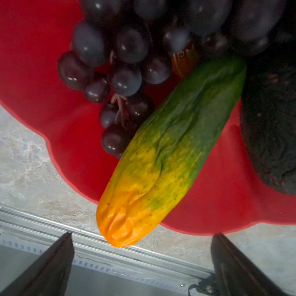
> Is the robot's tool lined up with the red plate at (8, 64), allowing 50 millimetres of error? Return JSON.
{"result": false}
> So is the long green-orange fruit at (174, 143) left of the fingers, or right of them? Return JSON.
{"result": "right"}
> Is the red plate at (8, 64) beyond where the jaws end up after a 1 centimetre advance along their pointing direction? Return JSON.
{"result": true}
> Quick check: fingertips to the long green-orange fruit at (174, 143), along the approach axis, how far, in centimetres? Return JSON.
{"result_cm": 1.5}
